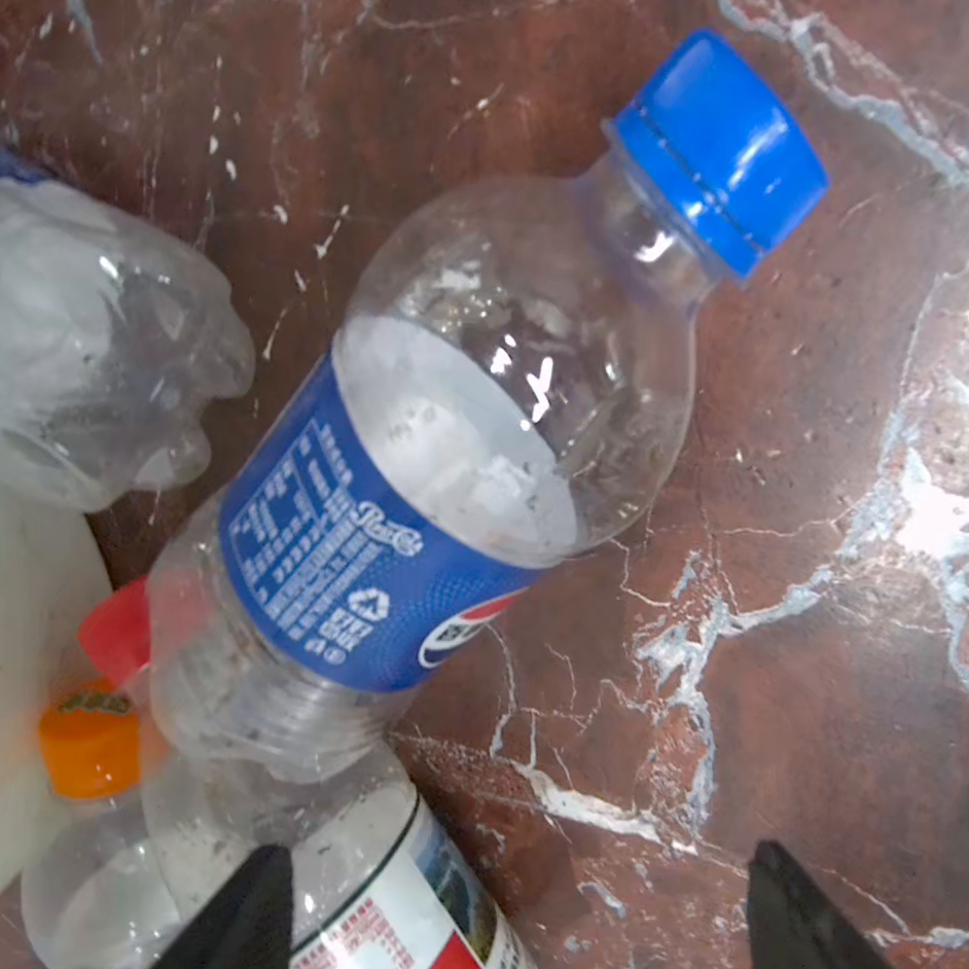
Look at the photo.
**How does the red-and-white-labelled bottle at (423, 968) compare with the blue-capped Pepsi bottle at (443, 474) in distance from the camera? Answer closer or farther.**
farther

**Is the blue-capped Pepsi bottle at (443, 474) over 10 cm wide?**
no

**Where is the red-and-white-labelled bottle at (423, 968) vertically in the frame compared to the blue-capped Pepsi bottle at (443, 474), up or down?**
down

